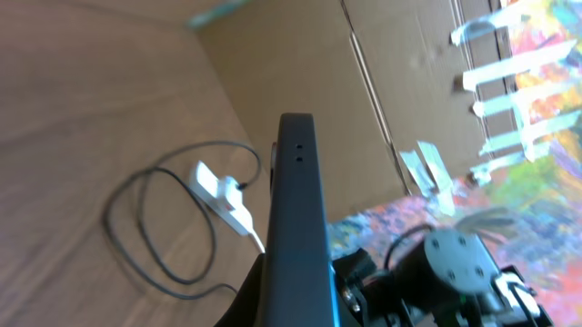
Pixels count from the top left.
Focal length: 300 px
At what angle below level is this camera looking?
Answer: around 11°
